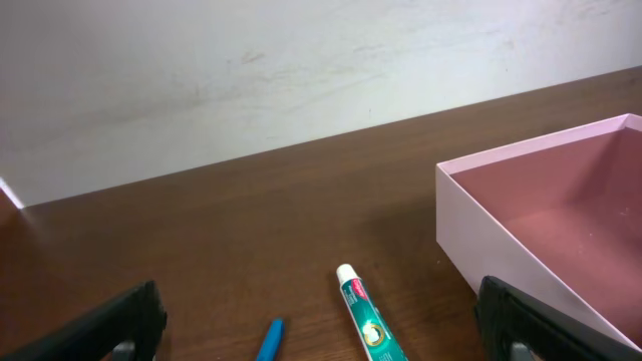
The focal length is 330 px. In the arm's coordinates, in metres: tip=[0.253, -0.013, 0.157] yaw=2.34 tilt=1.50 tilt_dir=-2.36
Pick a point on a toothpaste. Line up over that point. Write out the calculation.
Toothpaste: pixel (379, 344)
Where the gripper would land: below the picture
Error right in the picture: about 0.014 m
Error up in the picture: about 0.079 m
Picture right, in the arm's axes = (cos(yaw), sin(yaw)) = (cos(2.34), sin(2.34)) = (-0.696, 0.718)
Picture up, in the arm's axes = (-sin(yaw), cos(yaw)) = (-0.718, -0.696)
Move = error right * picture right + error up * picture up = 0.014 * (-0.696, 0.718) + 0.079 * (-0.718, -0.696) = (-0.066, -0.045) m
Goal = tip + move = (0.253, -0.013) + (-0.066, -0.045) = (0.187, -0.058) m
Distance to move = sqrt((-0.066)^2 + (-0.045)^2) = 0.080 m
Lined up already (within 0.02 m)? 0.080 >= 0.02, so no
